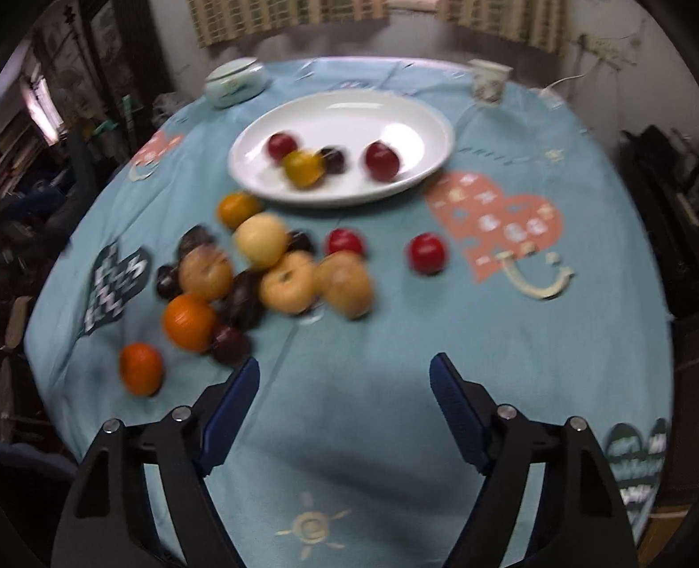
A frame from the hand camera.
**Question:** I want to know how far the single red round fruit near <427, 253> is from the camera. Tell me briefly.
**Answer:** About 7.7in.

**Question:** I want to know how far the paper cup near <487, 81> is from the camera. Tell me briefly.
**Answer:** About 12.5in.

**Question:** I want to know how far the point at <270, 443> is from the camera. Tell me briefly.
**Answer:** About 6.1in.

